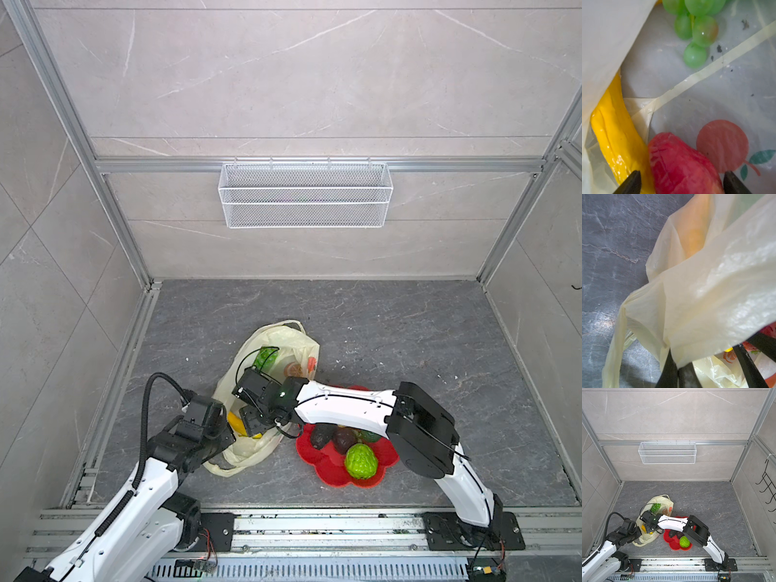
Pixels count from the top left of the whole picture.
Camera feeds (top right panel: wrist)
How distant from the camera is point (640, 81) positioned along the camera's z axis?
12.7 centimetres

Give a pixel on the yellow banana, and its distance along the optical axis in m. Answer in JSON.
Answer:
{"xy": [615, 135], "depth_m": 0.101}

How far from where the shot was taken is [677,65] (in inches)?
4.65

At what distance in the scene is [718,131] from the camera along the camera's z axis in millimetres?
109

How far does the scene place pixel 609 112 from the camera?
0.345ft

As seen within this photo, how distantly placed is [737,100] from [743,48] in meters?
0.041

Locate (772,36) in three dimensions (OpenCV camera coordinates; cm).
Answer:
(7.5, -4.5, 10.1)

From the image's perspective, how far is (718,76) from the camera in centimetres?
11.0

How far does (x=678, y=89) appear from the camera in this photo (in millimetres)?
118

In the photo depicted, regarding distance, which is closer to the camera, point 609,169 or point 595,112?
point 595,112

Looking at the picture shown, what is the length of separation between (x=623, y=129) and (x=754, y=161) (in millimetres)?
111

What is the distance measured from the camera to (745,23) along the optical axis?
0.106 m

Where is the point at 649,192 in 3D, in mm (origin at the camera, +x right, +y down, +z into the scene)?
(-22, 67, 93)

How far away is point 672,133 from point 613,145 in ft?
0.161

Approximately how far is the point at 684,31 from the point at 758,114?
0.295ft

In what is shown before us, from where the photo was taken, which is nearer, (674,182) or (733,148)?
(674,182)

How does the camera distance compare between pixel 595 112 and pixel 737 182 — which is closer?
pixel 737 182

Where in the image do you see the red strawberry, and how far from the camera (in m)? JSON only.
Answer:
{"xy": [684, 178], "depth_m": 0.076}

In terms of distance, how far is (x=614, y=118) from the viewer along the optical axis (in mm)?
104
